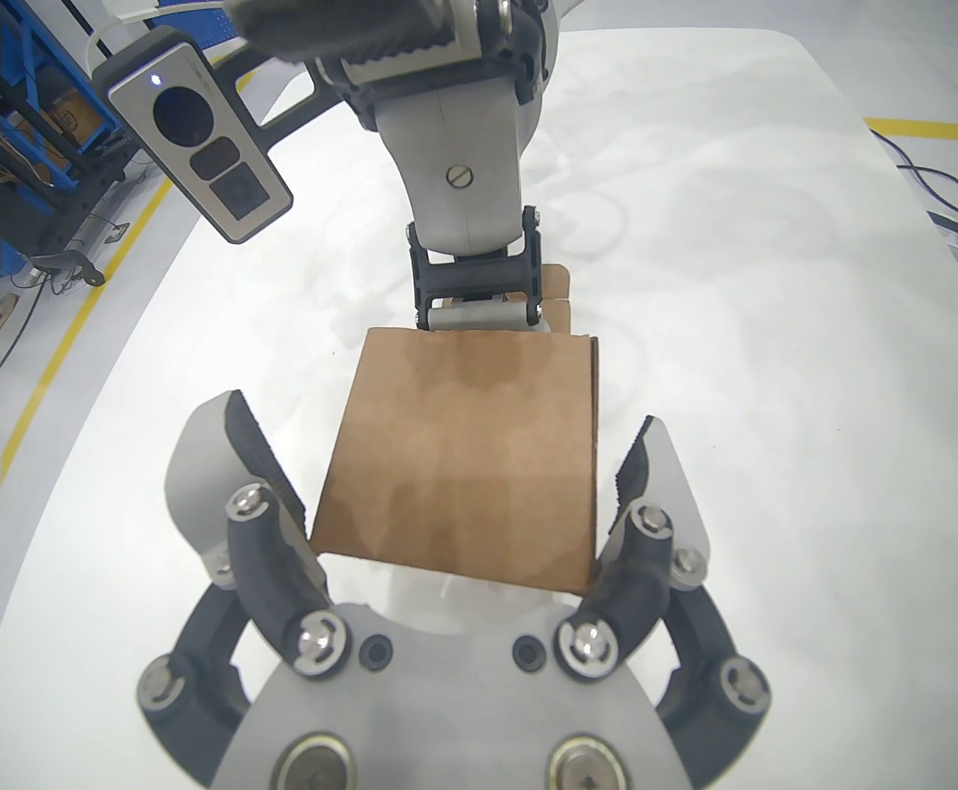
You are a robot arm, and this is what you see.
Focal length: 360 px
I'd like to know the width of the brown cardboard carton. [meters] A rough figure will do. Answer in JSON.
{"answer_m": 0.08}
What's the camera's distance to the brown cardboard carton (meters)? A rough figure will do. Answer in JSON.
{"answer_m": 0.10}
